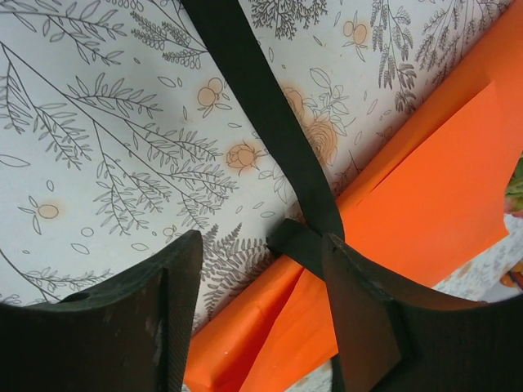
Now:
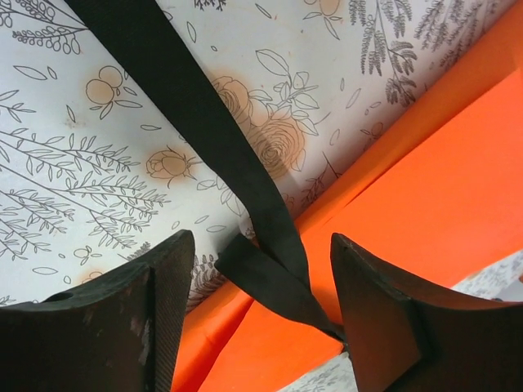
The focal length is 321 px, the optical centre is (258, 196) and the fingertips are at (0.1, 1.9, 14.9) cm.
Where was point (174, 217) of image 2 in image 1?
[239, 202]
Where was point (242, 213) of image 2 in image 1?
[288, 201]
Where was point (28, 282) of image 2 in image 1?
[126, 256]
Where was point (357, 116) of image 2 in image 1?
[374, 121]
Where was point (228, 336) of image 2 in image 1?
[278, 309]
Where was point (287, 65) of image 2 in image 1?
[329, 80]
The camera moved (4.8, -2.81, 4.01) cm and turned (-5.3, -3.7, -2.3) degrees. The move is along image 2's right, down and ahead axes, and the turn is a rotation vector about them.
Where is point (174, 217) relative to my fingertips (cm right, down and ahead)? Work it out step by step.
Match in image 1: (239, 202)
Lens distortion: small
Without the rotation = (239, 202) rotated by (5.3, 3.7, 2.3) degrees = (260, 172)
Shift in x = 260 - 174 = 86 px
Pixels from centre = 260 - 258 = 2 px
Depth = (focal length * move right - pixels from centre * move ahead) / shift = (321 * 4.8 - 2 * 4.01) / 86 = (1540.8 - 8.02) / 86 = 1532.78 / 86 = 17.8 cm
Right of the camera = (x - centre x) * depth / focal length = (174 - 258) * 17.8 / 321 = -4.7 cm
Down from the camera = (y - centre y) * depth / focal length = (217 - 196) * 17.8 / 321 = 1.2 cm
From the fingertips = (right, down, depth) - fingertips = (-4.7, 1.2, 17.8) - (0.1, 1.9, 14.9) = (-4.8, -0.7, 2.9) cm
Between the fingers? no
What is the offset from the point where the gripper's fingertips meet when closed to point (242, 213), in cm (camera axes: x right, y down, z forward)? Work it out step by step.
Match in image 1: (288, 201)
Lens distortion: small
Without the rotation = (288, 201) rotated by (5.3, 3.7, 2.3) degrees = (310, 173)
Shift in x = 310 - 242 = 68 px
Pixels from centre = 310 - 258 = 52 px
Depth = (focal length * move right - pixels from centre * move ahead) / shift = (321 * 4.8 - 52 * 4.01) / 68 = (1540.8 - 208.52) / 68 = 1332.28 / 68 = 19.6 cm
Right of the camera = (x - centre x) * depth / focal length = (242 - 258) * 19.6 / 321 = -1.0 cm
Down from the camera = (y - centre y) * depth / focal length = (213 - 196) * 19.6 / 321 = 1.0 cm
From the fingertips = (right, down, depth) - fingertips = (-1.0, 1.0, 19.6) - (0.1, 1.9, 14.9) = (-1.1, -0.9, 4.7) cm
Between the fingers? no
